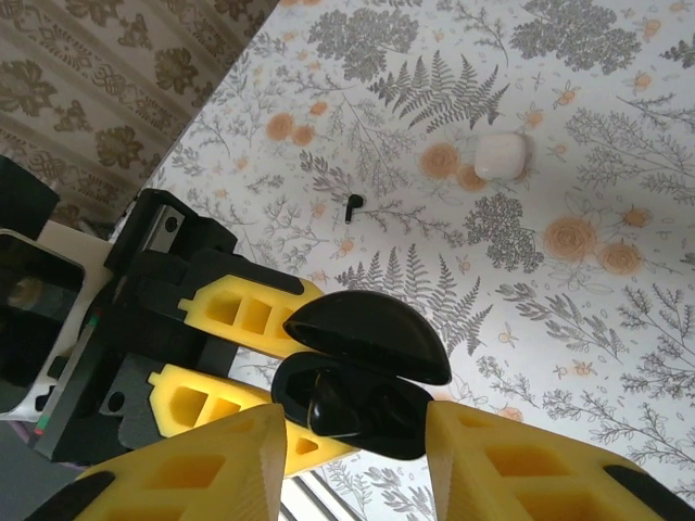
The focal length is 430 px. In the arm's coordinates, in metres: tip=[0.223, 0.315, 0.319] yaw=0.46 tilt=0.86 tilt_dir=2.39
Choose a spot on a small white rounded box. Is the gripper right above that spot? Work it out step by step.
Small white rounded box: at (503, 156)
Going straight down, the gripper lands at: (386, 420)
Error right in the image ~ 0.045 m
Error up in the image ~ 0.226 m
Image right, in the arm's axes = (cos(yaw), sin(yaw)) = (cos(0.46), sin(0.46)) = (0.896, 0.444)
Image up, in the arm's axes = (-sin(yaw), cos(yaw)) = (-0.444, 0.896)
Move = error right * image right + error up * image up = 0.045 * (0.896, 0.444) + 0.226 * (-0.444, 0.896) = (-0.060, 0.222) m
New position = tip + move = (0.223, 0.315) + (-0.060, 0.222) = (0.163, 0.537) m
Length of the move = sqrt((-0.060)**2 + 0.222**2) = 0.230 m
Lined up (within 0.02 m)? 0.230 >= 0.02, so no
